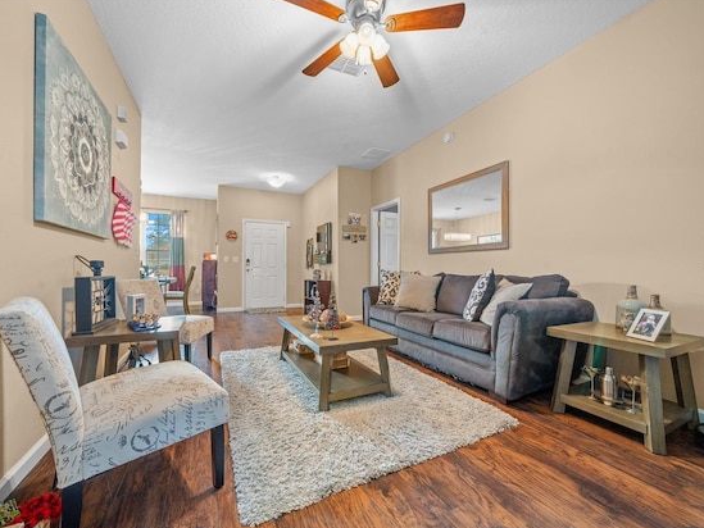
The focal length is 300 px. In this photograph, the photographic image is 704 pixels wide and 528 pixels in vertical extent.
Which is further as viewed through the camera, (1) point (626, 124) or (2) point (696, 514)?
(1) point (626, 124)

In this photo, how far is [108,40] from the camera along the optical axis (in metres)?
2.26

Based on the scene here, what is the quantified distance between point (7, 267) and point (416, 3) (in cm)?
269

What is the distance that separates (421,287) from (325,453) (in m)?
2.21

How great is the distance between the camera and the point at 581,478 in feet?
4.42

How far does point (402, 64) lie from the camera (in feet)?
8.65

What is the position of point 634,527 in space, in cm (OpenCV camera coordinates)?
(99, 93, 110)

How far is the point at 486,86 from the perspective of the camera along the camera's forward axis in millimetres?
3008

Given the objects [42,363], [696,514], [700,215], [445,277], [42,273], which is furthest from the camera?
[445,277]

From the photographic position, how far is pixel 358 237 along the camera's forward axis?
208 inches

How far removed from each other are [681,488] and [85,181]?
3394mm

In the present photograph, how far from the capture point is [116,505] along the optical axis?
1097 mm

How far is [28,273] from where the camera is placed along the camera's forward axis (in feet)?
4.27

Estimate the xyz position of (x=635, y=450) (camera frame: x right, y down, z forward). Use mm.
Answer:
(1425, 945, 1577)

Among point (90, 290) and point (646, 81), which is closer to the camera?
point (90, 290)

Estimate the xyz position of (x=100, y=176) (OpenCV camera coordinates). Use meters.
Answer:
(-1.79, -0.62, 2.05)

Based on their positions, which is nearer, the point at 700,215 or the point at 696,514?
the point at 696,514

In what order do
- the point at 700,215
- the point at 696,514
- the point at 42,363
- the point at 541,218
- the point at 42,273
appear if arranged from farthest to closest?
the point at 541,218 > the point at 700,215 > the point at 42,273 > the point at 696,514 > the point at 42,363

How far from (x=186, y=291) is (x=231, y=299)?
8.85 ft

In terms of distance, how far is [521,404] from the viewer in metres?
2.07

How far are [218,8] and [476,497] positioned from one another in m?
3.14

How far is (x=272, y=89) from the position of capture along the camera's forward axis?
2.94 meters

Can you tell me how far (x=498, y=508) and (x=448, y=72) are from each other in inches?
123
